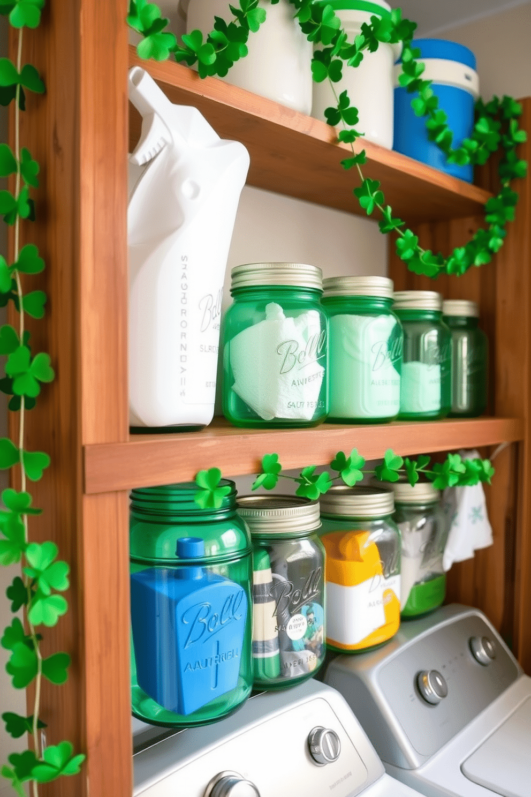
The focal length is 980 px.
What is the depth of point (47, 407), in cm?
74.3
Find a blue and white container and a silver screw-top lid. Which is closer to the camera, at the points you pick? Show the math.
Blue and white container: pixel (450, 99), depth ≈ 110.4 cm
Silver screw-top lid: pixel (276, 275), depth ≈ 90.1 cm
Compare the depths: 90.1 < 110.4
Closer: silver screw-top lid
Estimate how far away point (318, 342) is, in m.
0.910
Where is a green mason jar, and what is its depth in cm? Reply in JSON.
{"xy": [189, 606], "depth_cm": 80.9}
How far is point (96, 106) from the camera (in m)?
0.706
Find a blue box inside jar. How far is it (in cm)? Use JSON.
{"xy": [186, 631], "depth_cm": 80.8}
